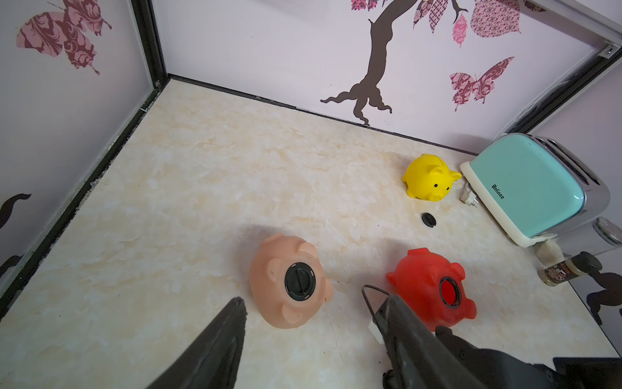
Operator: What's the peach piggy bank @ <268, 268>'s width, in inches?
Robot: Around 3.9 in.
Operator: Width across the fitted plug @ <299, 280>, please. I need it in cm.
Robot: Around 4.2 cm.
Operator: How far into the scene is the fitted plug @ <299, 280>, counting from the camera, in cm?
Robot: Around 28.6 cm.
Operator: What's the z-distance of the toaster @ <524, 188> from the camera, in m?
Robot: Around 0.573 m.
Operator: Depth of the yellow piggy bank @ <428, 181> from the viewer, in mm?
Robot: Around 529 mm.
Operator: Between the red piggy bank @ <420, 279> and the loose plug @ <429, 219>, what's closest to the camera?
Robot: The red piggy bank.
